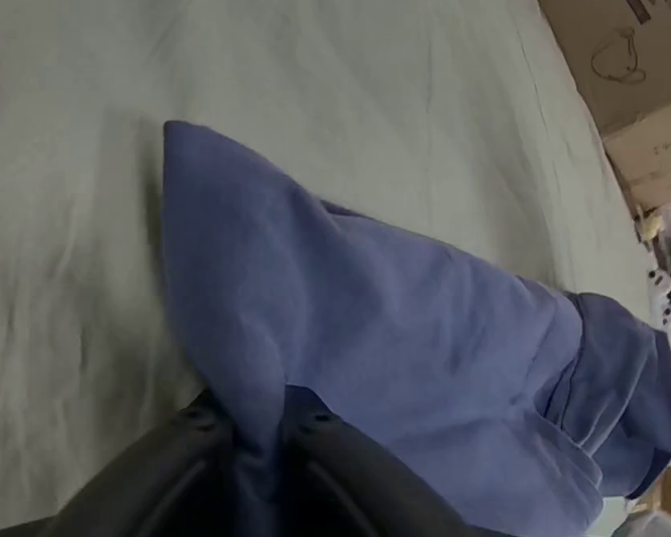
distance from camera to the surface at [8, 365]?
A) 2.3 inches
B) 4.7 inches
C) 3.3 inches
C

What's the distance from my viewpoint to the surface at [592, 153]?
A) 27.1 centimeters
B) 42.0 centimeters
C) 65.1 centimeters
C

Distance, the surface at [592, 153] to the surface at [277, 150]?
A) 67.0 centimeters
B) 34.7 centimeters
A

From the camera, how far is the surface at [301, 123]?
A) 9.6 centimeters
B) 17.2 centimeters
B

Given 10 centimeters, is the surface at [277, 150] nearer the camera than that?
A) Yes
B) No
B

